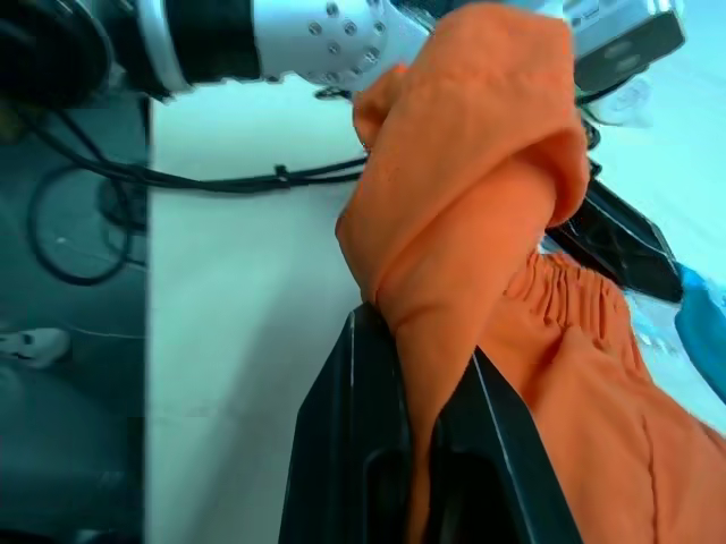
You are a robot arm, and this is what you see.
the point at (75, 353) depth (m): 0.884
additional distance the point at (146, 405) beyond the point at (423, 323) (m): 0.123
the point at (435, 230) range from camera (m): 0.074
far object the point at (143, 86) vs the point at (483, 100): point at (143, 86)
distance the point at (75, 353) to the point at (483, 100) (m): 1.012
